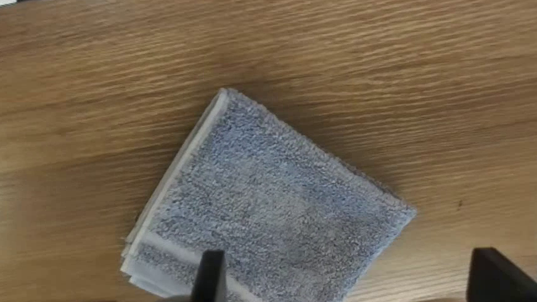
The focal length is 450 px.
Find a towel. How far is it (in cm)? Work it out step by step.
Location: (258, 198)
Endpoints: (165, 173), (347, 293)
Apparent size = √((347 − 165)² + (293 − 173)²) = 218 px
Actual size ≈ 17.3 cm
Depth = focal length × actual size ÷ apparent size = 450 × 17.3 ÷ 218 = 35.7 cm
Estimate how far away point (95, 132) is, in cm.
34.5
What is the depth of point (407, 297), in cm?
40.3
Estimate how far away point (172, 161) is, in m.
0.36
